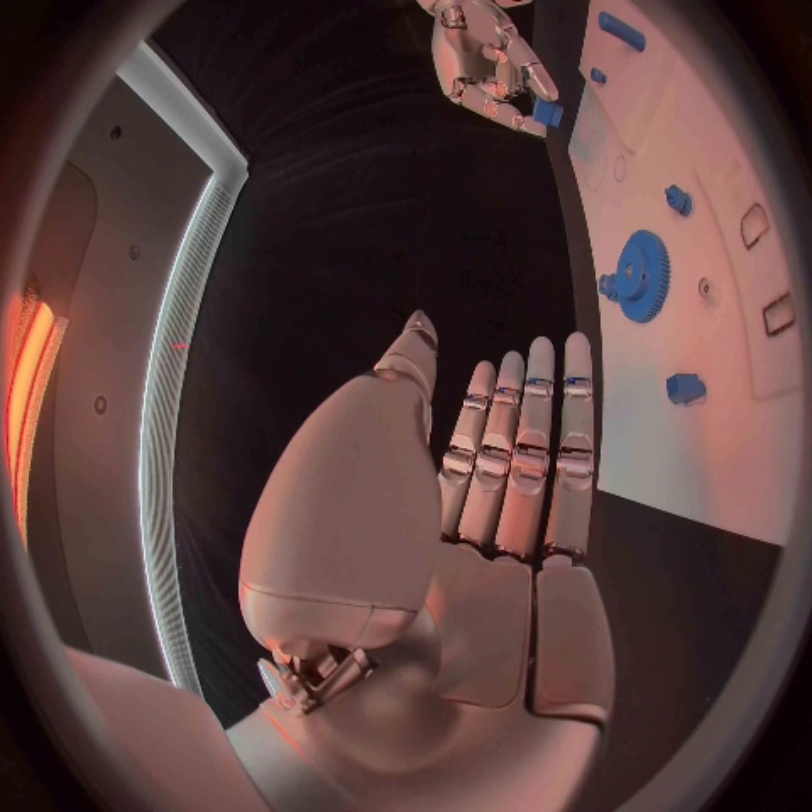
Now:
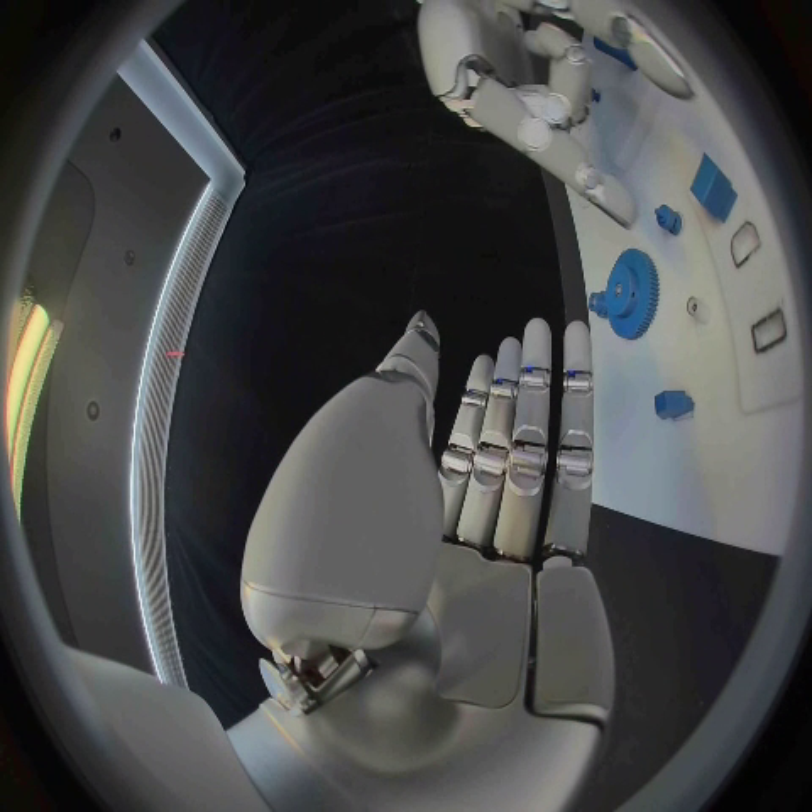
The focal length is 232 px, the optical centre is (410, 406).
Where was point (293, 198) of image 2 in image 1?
[297, 187]
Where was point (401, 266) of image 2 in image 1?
[407, 251]
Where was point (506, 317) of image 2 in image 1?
[514, 301]
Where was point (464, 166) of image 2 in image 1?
[469, 150]
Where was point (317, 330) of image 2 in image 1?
[323, 318]
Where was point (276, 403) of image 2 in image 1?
[283, 392]
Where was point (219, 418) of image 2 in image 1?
[227, 409]
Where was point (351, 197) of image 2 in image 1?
[355, 183]
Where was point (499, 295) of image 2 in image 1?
[507, 279]
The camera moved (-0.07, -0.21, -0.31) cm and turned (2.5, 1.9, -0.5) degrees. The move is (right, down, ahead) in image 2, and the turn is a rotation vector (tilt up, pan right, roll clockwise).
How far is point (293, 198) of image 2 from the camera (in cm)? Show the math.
Same point in image 1: (297, 187)
Lens distortion: too large to triangulate
Depth ≈ 83.4 cm
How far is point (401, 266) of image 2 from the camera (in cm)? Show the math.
Same point in image 1: (407, 251)
Lens distortion: too large to triangulate
Depth ≈ 67.4 cm
